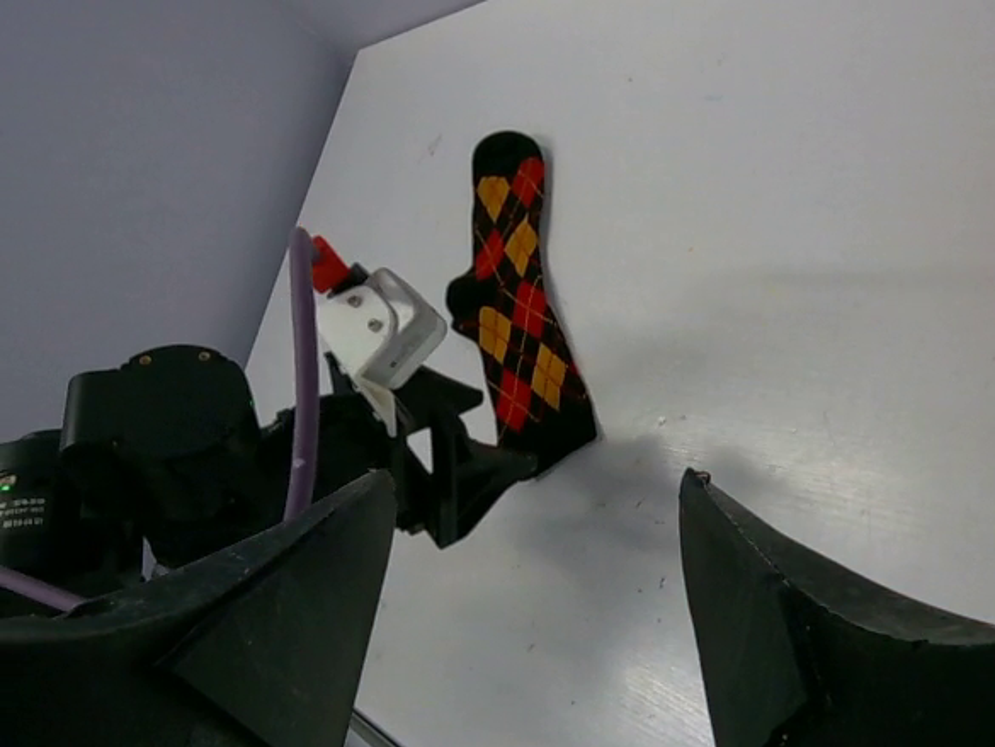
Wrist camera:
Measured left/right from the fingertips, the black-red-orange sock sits 47 millimeters to the left.
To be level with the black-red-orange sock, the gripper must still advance 335 millimeters.
